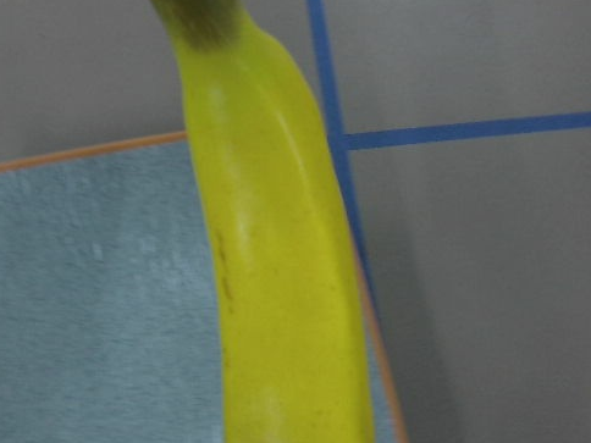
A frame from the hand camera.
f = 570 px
What's the depth of the spot at 435,252 in this frame?
(1) 13 inches (2) 28 inches
1
The spot at 277,100 vs the spot at 75,342: is the first one farther from the camera?
(1) No (2) Yes
1
Report the depth value at the spot at 309,114.
(1) 6 inches (2) 4 inches
1
Work out how far the spot at 309,114 is from the spot at 5,408.
(1) 14 inches (2) 8 inches
2
What depth would a depth sensor at the camera report for the spot at 5,408?
(1) 18 inches (2) 32 inches (3) 58 inches (4) 10 inches
4
